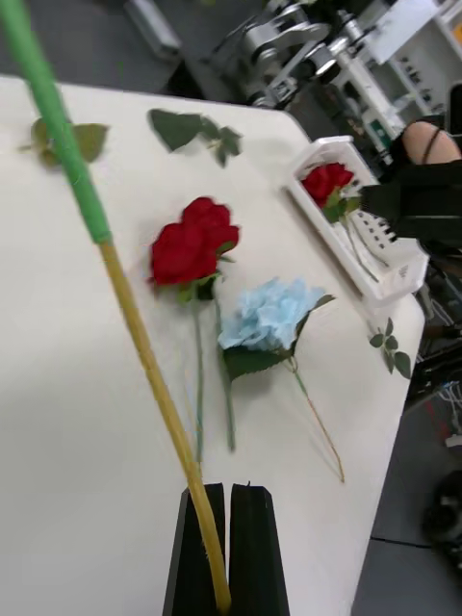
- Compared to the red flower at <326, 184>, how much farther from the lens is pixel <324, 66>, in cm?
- 111 centimetres farther.
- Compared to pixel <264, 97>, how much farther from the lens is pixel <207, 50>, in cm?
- 73 centimetres farther.
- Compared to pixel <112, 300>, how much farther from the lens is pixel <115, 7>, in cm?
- 190 centimetres farther.
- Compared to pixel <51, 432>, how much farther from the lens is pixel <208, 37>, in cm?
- 284 centimetres farther.
